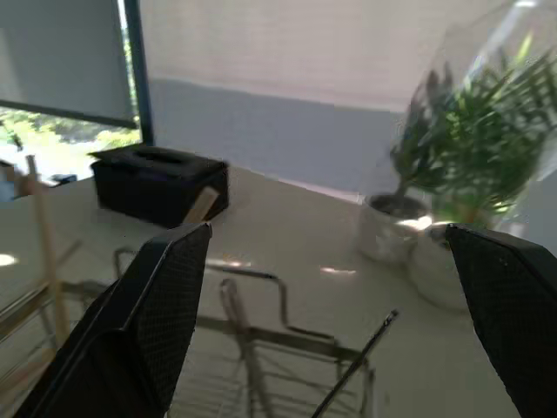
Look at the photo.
Operator: closer one? pixel (539, 292) / pixel (204, 247)
Tell me briefly.
Robot: Closer: pixel (539, 292)
Operator: From where the camera sits, does pixel (516, 384) lie nearer than pixel (274, 26)? Return a boolean.
Robot: true
Operator: Report the depth value at pixel (130, 284). Round it. Tell me briefly.
Robot: Around 0.07 m.
Operator: Is pixel (539, 371) in front of pixel (152, 33), as seen from the camera? Return a boolean.
Robot: true
